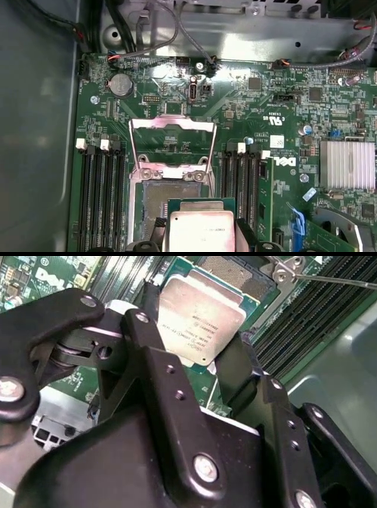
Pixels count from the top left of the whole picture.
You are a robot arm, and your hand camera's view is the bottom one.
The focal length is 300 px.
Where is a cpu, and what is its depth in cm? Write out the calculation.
Location: (198, 320)
Endpoints: (160, 295), (226, 344)
Size in pixels = √((226 − 160)² + (344 − 295)²) = 82 px
Actual size ≈ 4.2 cm
Distance from the camera = focal length × actual size ÷ size in pixels = 300 × 4.2 ÷ 82 = 15.4 cm
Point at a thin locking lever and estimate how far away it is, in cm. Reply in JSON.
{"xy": [350, 282], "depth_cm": 14.9}
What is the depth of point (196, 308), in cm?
14.1
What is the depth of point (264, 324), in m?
0.21
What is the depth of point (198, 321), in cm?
14.5
